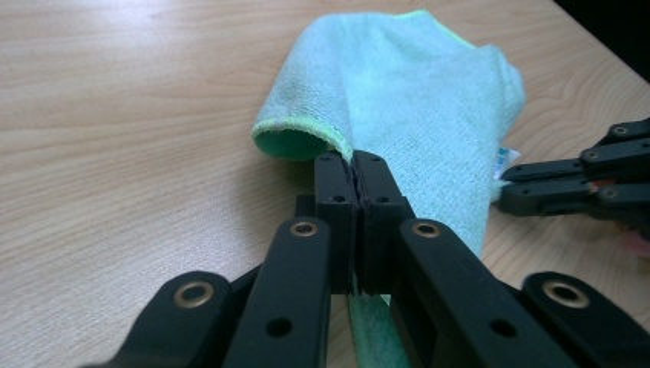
pixel (128, 72) observed depth:
7 inches.
pixel (374, 348) z-depth:
4 inches.
depth of pixel (333, 183):
4 inches.
camera range to pixel (388, 144):
6 inches.
line length pixel (128, 72) to pixel (374, 348):
7 inches.
